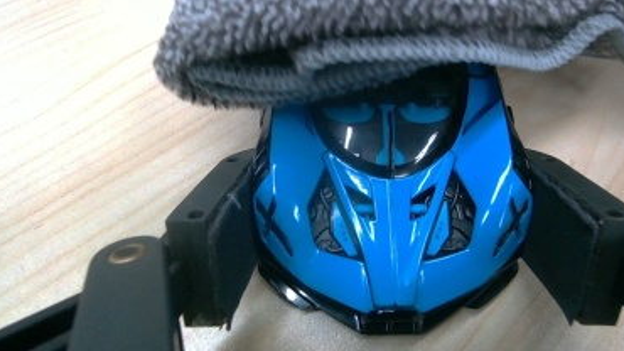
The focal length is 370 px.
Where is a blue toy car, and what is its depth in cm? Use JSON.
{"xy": [392, 199], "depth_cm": 7.6}
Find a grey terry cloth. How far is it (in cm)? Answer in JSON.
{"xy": [304, 22], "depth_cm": 6.7}
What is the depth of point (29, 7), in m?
0.153
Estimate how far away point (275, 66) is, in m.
0.072
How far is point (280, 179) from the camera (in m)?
0.077
